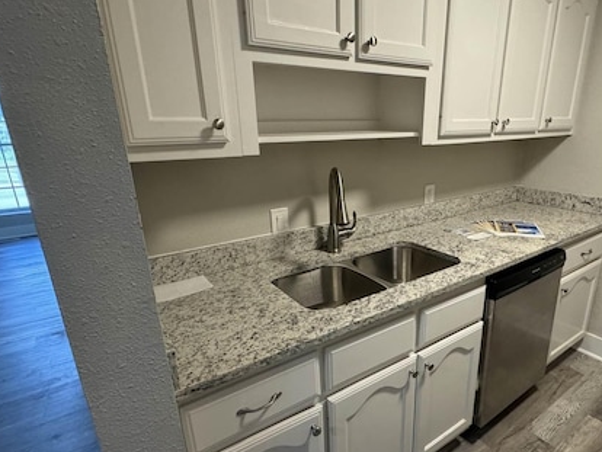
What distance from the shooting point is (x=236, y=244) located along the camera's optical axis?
1500 millimetres

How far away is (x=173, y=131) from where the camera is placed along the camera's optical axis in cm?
106

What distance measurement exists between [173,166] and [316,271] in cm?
63

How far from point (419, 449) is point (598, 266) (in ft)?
5.19

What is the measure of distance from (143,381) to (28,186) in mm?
369

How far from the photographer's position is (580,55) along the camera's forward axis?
6.25ft

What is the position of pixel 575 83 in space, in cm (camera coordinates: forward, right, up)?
(194, 153, 79)

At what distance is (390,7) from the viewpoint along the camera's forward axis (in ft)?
4.17

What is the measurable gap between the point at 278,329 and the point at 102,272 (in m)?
0.52

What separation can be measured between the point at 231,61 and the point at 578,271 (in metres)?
1.99

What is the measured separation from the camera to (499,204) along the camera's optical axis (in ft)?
7.66

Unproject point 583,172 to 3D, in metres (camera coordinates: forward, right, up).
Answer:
(2.04, 1.70, 0.32)

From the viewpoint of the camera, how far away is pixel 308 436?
107 cm

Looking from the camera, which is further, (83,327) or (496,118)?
(496,118)

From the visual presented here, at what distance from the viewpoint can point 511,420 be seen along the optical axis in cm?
171

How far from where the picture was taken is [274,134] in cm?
140

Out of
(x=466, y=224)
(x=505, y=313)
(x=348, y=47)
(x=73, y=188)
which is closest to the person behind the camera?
(x=73, y=188)

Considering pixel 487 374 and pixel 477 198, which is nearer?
pixel 487 374

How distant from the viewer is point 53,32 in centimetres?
54

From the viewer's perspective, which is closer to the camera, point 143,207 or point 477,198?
point 143,207

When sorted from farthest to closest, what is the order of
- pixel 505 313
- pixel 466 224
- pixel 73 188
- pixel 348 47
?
pixel 466 224 > pixel 505 313 > pixel 348 47 > pixel 73 188

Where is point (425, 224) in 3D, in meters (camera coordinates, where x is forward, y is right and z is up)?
(1.96, 0.69, 0.00)

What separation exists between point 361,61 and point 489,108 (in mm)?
746
